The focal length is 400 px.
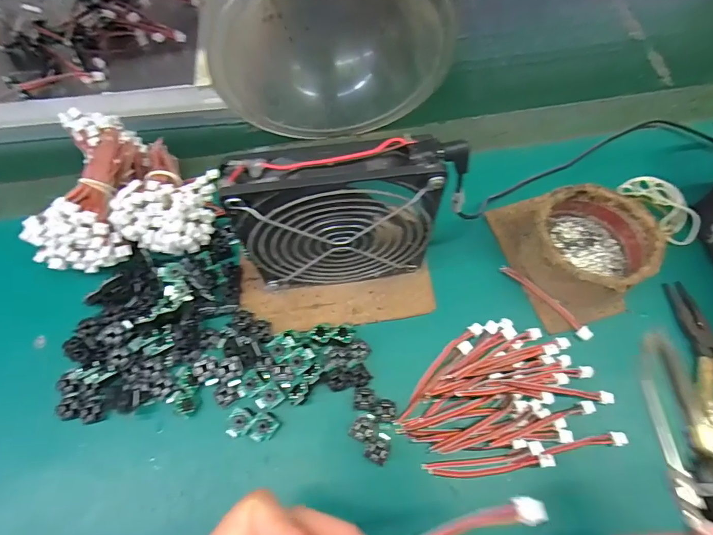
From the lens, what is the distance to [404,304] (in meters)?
0.30

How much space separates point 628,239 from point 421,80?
20.2 centimetres

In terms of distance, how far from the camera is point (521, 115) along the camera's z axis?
38.4 centimetres

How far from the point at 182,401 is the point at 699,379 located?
34.6 cm

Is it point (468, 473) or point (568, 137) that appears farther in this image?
point (568, 137)

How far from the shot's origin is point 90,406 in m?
0.27

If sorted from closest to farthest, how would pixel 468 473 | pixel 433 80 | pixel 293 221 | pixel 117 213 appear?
pixel 293 221 → pixel 468 473 → pixel 117 213 → pixel 433 80

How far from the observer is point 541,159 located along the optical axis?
1.228ft

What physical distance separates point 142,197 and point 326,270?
0.14 meters

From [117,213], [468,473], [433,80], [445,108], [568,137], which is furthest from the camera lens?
[445,108]

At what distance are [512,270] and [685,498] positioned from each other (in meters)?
0.17

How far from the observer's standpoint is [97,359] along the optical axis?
0.28 metres

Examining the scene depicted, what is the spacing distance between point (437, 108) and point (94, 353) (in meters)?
0.39

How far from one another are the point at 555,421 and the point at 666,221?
196 mm

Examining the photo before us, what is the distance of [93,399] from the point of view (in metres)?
0.27

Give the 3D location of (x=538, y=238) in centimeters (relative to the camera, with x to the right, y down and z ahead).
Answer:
(12.7, -2.0, 28.4)

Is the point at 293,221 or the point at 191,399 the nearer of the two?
the point at 293,221

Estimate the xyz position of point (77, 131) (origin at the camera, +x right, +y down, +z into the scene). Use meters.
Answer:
(-0.220, -0.107, 0.316)

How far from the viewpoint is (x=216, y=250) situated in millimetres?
319

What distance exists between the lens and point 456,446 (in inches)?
9.99

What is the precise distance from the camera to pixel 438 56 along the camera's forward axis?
302 millimetres

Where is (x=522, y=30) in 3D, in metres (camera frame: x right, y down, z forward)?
(0.182, -0.260, 0.448)

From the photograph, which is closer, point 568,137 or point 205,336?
point 205,336
